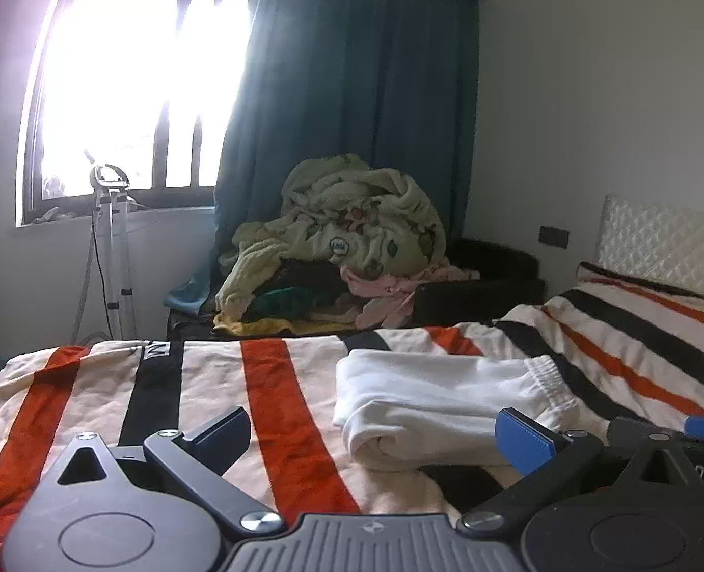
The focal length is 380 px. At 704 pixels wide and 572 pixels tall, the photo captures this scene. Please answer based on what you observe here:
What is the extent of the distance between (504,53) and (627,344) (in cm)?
173.2

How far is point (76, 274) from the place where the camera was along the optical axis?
4.697 feet

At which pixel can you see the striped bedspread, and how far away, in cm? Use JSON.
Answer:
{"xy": [91, 398], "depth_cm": 48.2}

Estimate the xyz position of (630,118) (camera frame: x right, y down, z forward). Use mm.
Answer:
(1094, -699, 1075)

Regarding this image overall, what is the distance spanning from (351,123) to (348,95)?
0.515 feet

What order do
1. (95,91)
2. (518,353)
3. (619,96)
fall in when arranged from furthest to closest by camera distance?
(95,91), (619,96), (518,353)

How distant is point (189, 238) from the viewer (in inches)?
65.97

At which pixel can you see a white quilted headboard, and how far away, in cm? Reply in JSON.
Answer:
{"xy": [685, 251], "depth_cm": 88.4}

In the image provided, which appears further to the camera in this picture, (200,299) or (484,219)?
(484,219)

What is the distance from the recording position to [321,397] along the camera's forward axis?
1.925ft

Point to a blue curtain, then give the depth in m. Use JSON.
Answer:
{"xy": [350, 92], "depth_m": 1.782}

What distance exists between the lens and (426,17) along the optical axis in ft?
5.720

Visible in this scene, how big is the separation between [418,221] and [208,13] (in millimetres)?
1636

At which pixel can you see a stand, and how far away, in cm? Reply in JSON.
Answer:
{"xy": [110, 251], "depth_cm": 139.6}

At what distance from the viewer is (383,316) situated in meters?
1.440

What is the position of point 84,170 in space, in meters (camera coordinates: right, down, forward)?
(-1.391, -0.617, 1.506)

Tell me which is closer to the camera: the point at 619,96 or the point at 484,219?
the point at 619,96

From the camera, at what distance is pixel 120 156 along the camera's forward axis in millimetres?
1588

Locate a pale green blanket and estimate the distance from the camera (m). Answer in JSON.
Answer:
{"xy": [341, 234], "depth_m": 1.584}

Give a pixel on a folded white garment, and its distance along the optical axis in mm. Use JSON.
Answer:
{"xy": [441, 403], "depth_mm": 470}

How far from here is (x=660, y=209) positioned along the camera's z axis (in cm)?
98.7

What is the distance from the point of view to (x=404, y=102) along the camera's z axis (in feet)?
6.168

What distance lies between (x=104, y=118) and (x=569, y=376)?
221.4 centimetres
